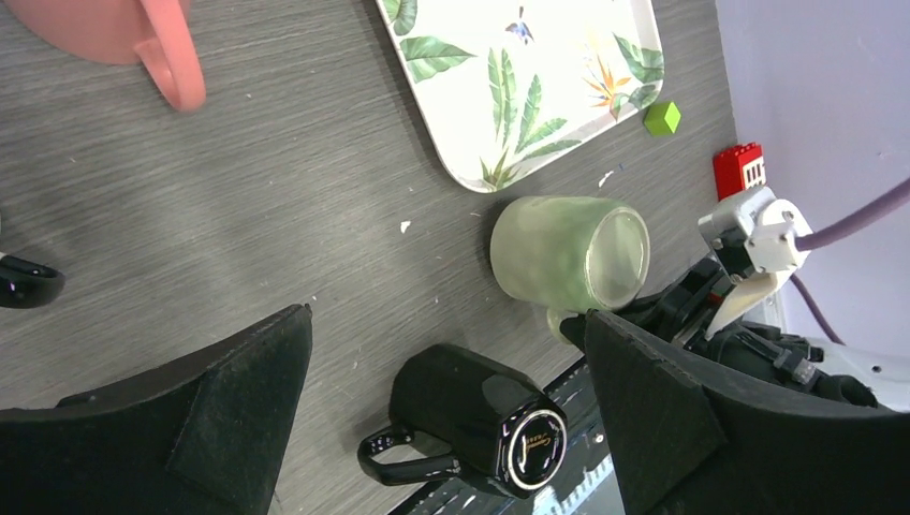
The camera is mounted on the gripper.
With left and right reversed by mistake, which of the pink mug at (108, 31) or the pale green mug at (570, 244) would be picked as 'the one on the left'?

The pale green mug.

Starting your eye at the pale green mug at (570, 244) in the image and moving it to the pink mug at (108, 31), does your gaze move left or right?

Left.

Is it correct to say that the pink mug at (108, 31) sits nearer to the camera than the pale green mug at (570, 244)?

Yes.

